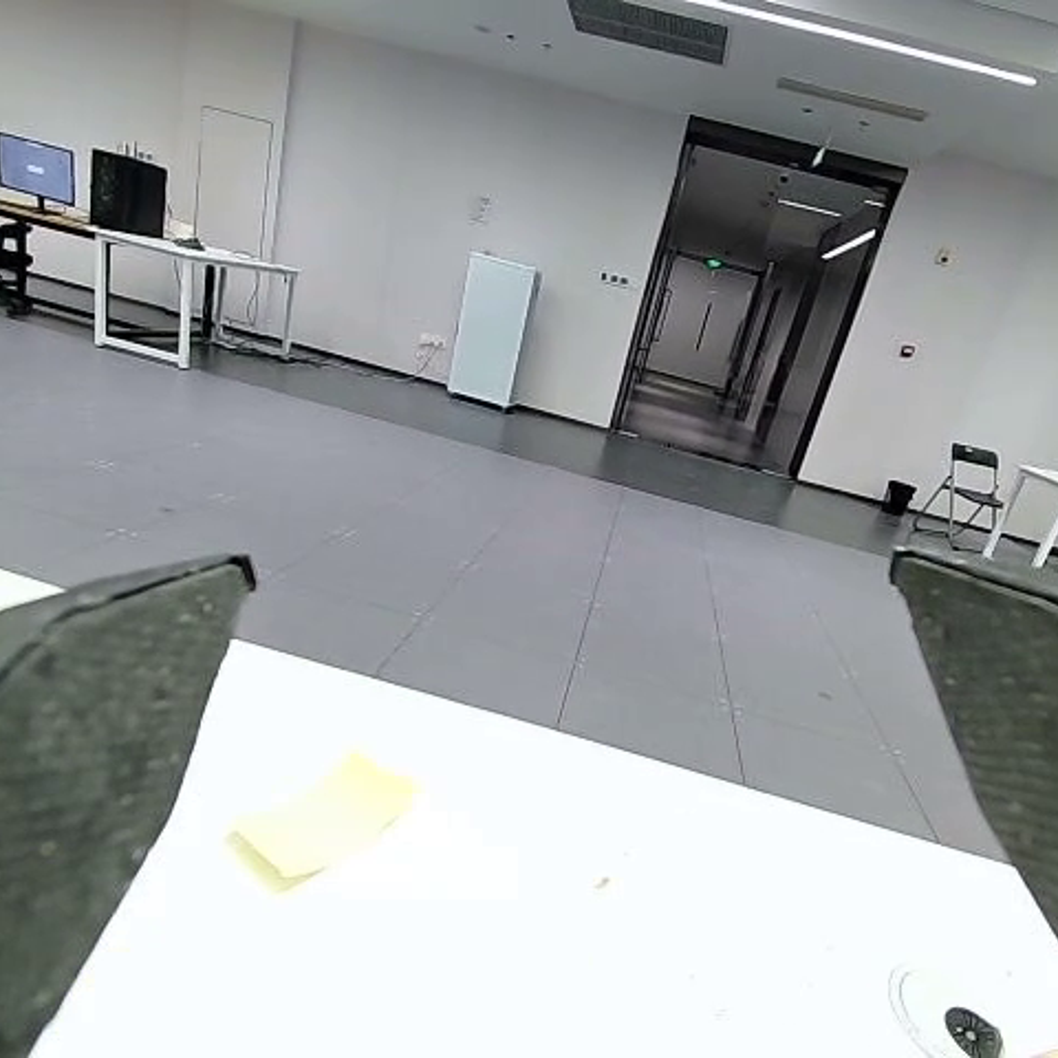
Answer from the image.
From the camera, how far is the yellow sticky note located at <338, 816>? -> The depth is 373 mm.
